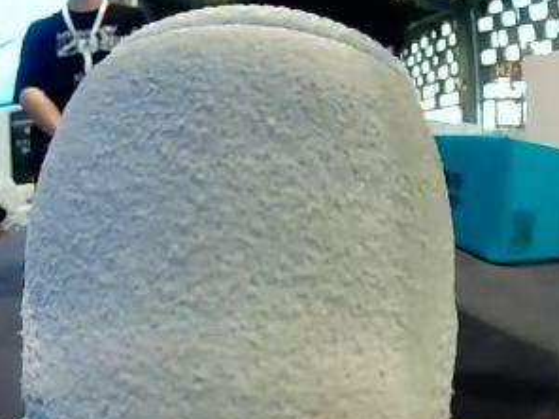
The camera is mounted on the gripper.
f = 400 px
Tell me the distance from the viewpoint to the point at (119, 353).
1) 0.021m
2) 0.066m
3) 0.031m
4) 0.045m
4
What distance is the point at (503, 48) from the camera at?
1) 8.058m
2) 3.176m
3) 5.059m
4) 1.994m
3
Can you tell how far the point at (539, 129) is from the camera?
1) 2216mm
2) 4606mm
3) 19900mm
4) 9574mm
2
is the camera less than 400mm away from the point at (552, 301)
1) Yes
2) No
1
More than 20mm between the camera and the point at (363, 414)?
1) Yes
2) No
1
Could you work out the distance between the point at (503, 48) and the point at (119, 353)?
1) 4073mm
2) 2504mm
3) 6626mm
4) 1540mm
3
